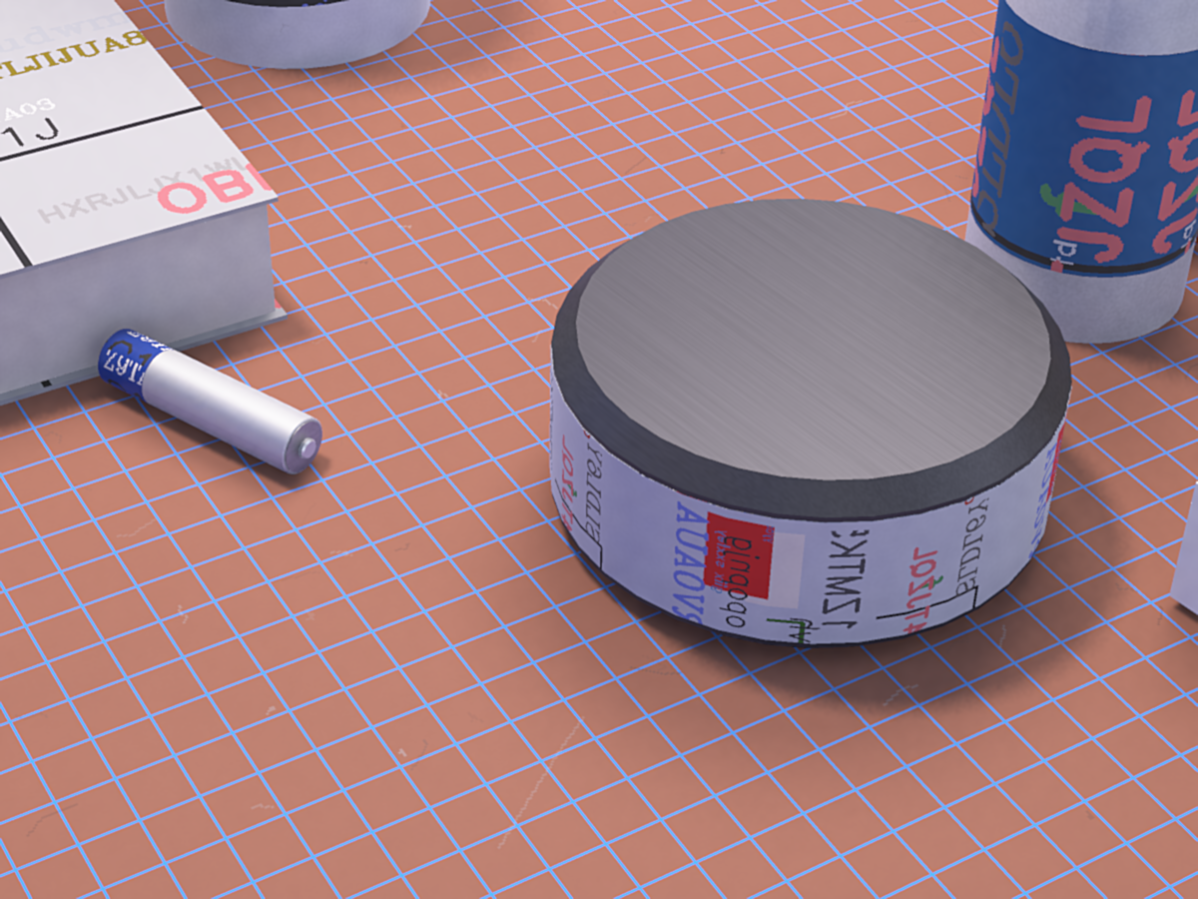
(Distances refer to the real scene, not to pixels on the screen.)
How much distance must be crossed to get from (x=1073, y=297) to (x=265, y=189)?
150 millimetres

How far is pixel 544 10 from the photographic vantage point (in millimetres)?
535

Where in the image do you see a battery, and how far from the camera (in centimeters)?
(211, 401), 40.7 centimeters

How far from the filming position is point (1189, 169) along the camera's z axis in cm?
42.1

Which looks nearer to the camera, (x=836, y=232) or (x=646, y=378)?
(x=646, y=378)

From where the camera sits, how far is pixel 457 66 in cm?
51.5

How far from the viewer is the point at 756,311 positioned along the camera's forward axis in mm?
386

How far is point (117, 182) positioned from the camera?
1.400 ft

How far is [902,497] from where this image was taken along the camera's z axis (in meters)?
0.354

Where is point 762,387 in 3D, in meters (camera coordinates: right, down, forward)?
(0.026, -0.010, 0.370)

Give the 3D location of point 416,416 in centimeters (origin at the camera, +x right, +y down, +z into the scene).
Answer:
(-3.2, -0.6, 41.9)

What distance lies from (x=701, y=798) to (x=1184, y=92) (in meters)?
0.154

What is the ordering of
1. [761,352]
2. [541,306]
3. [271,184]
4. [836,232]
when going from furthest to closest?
[271,184] > [541,306] > [836,232] > [761,352]

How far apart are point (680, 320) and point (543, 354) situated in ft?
0.183

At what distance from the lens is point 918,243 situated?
40.3 cm

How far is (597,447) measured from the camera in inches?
14.46

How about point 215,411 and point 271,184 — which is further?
point 271,184

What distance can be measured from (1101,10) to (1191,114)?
0.093ft
